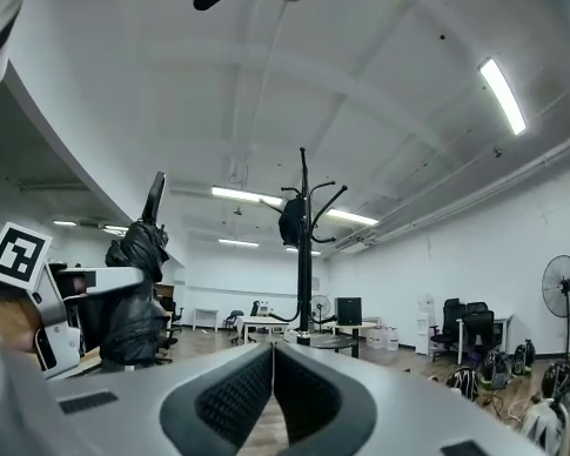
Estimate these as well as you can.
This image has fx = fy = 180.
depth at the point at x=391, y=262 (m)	4.4
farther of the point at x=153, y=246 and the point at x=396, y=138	point at x=396, y=138
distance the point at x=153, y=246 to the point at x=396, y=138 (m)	3.8
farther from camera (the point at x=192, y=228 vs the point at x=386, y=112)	point at x=192, y=228
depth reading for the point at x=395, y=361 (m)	2.5
